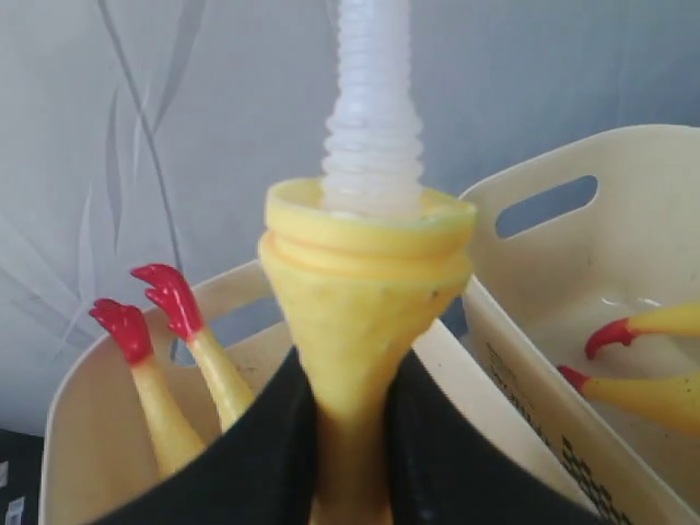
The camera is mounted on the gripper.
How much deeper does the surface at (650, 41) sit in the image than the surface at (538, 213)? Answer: Measured from the camera, the surface at (650, 41) sits behind the surface at (538, 213) by 9.4 cm.
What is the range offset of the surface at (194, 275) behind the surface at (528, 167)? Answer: The depth gap between the surface at (528, 167) and the farther surface at (194, 275) is 11.8 cm.
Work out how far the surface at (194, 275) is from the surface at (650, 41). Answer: The distance separating the surface at (194, 275) and the surface at (650, 41) is roughly 45.9 cm.
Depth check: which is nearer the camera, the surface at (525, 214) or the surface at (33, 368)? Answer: Looking at the surface at (525, 214) and the surface at (33, 368), what sits nearer the lens is the surface at (525, 214).
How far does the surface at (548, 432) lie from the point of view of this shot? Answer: The surface at (548, 432) has a depth from the camera of 27.3 cm.
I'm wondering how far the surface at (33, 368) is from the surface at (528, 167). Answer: Straight-line distance, the surface at (528, 167) to the surface at (33, 368): 46.4 cm.
